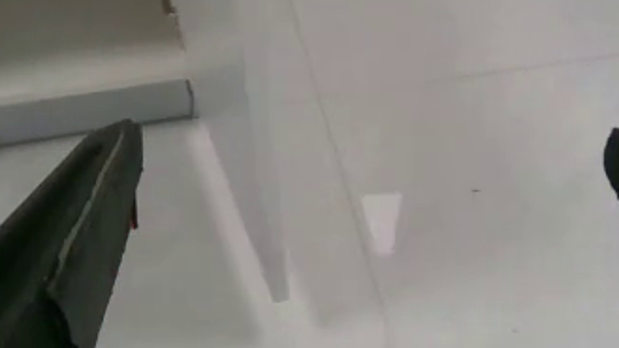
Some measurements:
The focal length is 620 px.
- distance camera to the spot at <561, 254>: 82cm
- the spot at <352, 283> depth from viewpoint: 81cm
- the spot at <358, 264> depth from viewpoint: 83cm
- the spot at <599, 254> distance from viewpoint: 82cm
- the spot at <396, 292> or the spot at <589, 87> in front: the spot at <396, 292>
